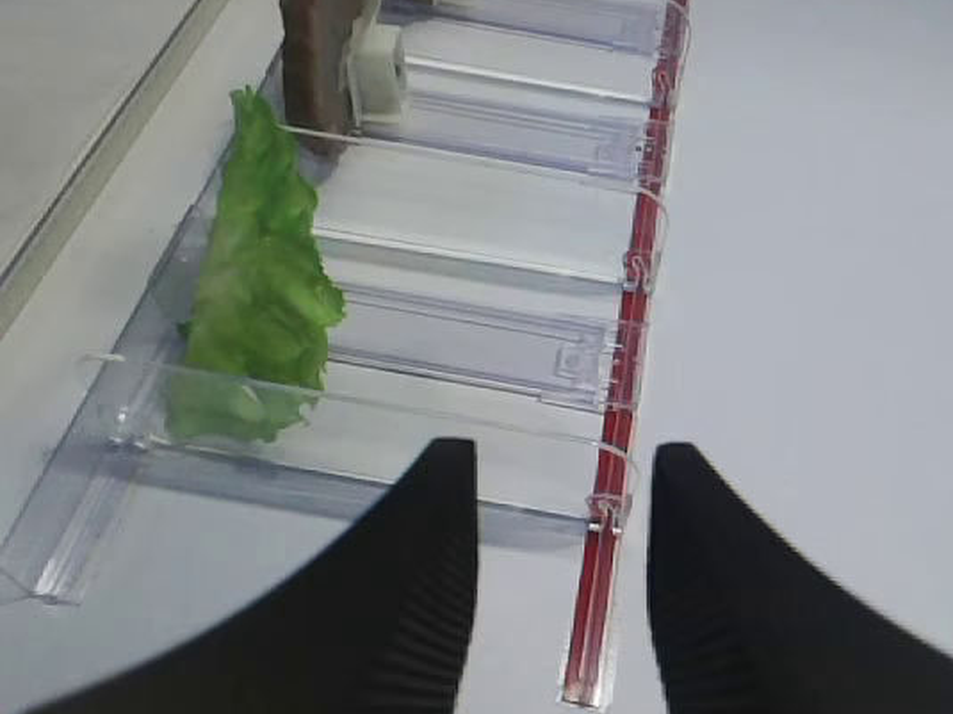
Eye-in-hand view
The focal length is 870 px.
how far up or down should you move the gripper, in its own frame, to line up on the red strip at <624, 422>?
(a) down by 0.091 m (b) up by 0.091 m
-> a
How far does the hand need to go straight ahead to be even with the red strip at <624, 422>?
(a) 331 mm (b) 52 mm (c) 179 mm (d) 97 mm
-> c
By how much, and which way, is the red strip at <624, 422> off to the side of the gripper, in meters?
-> Right by 0.020 m
